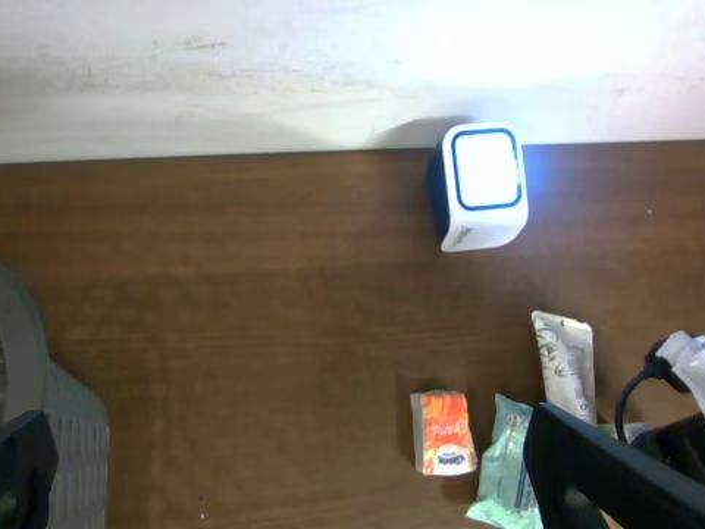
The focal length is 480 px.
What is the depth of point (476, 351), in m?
0.523
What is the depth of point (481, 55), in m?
0.464
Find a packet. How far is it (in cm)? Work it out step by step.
Position in the image: (444, 447)
Opposite edges: (440, 392), (447, 475)
Apparent span = sqrt((447 - 440)^2 + (475 - 392)^2) = 83 px
Physical span: about 7.8 cm
Depth = focal length * physical span / apparent span = 480 * 7.8 / 83 = 45.1 cm
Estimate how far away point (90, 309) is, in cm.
51.6
